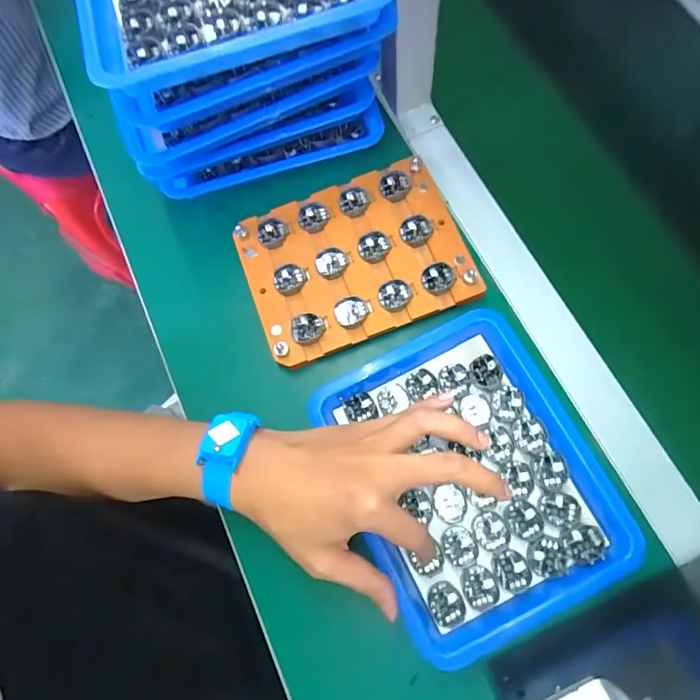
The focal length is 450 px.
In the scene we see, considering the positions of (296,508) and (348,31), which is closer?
(296,508)

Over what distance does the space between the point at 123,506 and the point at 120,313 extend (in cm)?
134.2

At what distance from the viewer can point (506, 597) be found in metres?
0.319

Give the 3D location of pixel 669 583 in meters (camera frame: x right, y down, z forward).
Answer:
(0.218, 0.159, 0.294)

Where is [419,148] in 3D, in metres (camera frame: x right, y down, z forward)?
(0.072, -0.201, 0.457)

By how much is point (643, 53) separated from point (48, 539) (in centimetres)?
122.8

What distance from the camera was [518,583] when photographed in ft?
1.029

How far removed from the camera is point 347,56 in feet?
1.157

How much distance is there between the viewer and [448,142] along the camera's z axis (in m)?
0.454

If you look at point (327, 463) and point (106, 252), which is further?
point (106, 252)

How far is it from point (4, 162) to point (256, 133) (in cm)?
74.9

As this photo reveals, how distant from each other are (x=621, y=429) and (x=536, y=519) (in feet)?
0.427

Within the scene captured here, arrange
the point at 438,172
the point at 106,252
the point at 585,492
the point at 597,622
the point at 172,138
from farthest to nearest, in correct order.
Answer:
the point at 106,252 → the point at 438,172 → the point at 172,138 → the point at 585,492 → the point at 597,622

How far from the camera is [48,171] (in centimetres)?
87.7

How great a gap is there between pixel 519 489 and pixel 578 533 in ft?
0.163

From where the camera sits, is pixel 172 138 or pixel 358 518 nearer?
pixel 358 518

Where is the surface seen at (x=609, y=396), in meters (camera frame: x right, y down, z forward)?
(0.233, 0.042, 0.393)

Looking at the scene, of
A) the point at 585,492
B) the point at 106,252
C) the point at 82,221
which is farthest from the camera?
the point at 106,252

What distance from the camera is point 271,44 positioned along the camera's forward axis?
1.039 ft

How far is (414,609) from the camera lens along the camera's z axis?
31.5 centimetres

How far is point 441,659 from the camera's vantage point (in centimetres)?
29.7

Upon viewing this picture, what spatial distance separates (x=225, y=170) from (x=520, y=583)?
439 millimetres

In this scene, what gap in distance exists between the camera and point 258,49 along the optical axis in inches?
12.31
